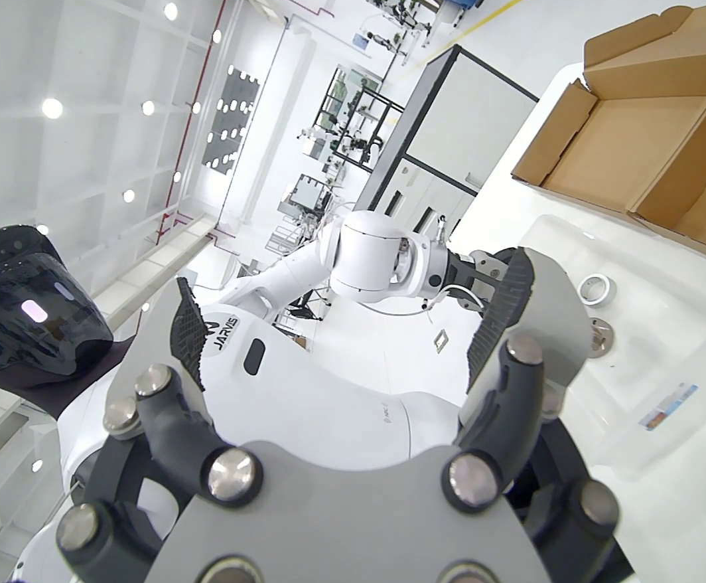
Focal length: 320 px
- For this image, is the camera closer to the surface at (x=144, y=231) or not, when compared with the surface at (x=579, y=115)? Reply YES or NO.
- NO
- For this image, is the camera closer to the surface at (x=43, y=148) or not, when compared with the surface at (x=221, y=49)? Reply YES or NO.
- YES
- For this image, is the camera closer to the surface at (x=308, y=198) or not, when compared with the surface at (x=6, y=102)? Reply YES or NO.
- NO
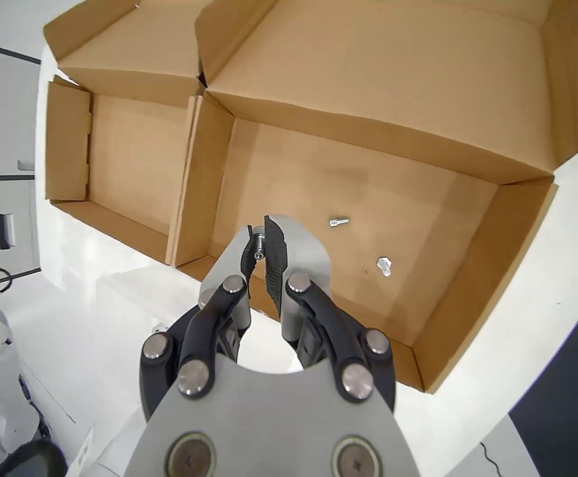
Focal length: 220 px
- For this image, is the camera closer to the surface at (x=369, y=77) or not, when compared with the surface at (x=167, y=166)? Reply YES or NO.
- YES
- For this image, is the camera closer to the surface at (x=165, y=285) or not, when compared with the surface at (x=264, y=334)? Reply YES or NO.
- NO
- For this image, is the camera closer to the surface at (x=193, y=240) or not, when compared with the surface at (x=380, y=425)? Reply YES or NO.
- NO
